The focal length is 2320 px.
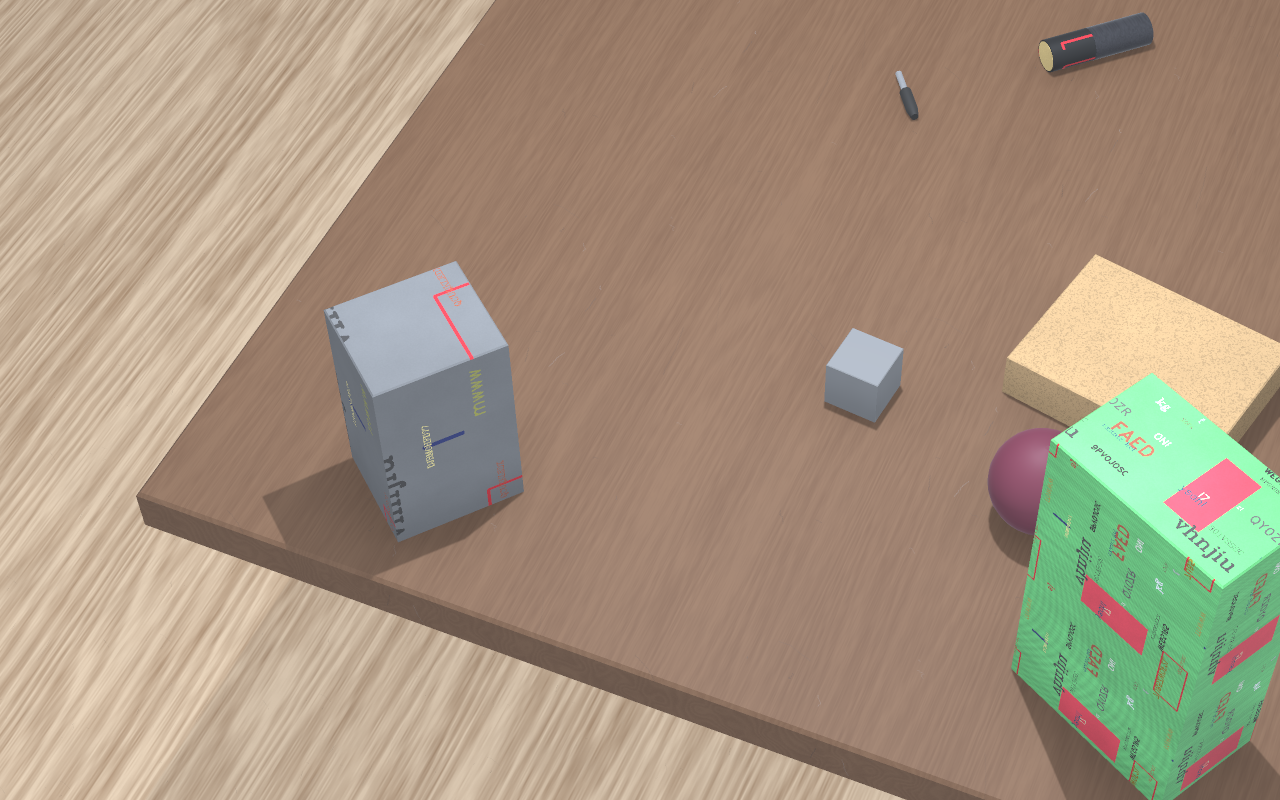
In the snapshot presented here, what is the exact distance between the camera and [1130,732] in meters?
1.103

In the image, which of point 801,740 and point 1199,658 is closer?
point 1199,658

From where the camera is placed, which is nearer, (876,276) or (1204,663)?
(1204,663)

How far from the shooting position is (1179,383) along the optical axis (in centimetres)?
125.2

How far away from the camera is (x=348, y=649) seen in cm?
211.6

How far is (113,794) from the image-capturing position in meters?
2.025

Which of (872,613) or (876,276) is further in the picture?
(876,276)

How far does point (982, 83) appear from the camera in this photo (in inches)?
57.19

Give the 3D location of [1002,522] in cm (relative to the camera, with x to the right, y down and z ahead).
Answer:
(19.3, 6.5, 123.2)

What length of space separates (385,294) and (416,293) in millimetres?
16

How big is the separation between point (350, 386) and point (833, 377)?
0.875 feet

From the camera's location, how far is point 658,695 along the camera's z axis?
118.5 centimetres

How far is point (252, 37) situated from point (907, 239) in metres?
1.465

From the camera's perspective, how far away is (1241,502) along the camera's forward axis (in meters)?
1.005

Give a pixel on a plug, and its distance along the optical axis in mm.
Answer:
(907, 97), 1435 mm

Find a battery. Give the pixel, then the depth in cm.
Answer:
(1095,42), 144.8 cm

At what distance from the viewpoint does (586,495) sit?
4.105 ft

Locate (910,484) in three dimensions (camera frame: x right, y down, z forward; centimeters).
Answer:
(14.6, 4.6, 125.0)

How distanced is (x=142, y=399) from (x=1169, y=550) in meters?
1.507
